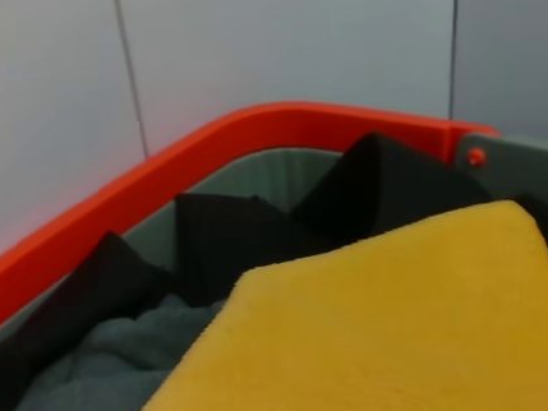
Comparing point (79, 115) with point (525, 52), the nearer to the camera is point (79, 115).
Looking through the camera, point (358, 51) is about 50.5 cm away.
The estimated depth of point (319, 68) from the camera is 47.2 cm.
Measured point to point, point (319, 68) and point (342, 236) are 14.7 cm apart.
